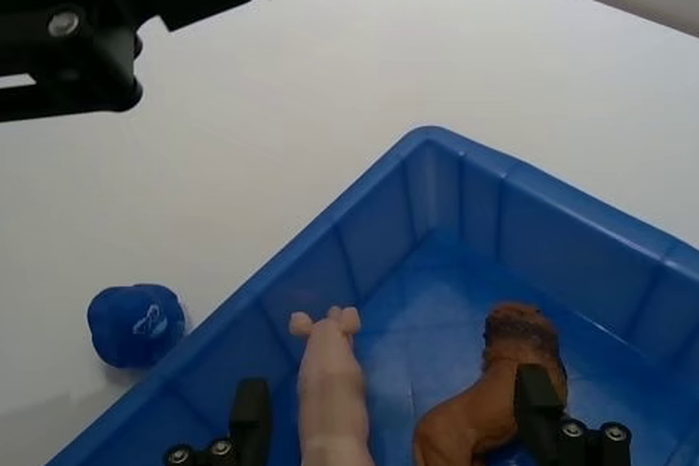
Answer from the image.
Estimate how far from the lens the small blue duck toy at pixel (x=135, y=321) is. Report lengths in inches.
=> 11.1 in
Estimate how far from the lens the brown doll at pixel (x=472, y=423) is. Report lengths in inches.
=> 9.5 in
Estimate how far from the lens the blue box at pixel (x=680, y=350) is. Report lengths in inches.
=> 10.1 in
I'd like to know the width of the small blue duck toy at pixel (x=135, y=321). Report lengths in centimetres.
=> 4.6 cm
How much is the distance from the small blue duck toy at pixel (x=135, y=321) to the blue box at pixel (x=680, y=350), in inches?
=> 9.9 in
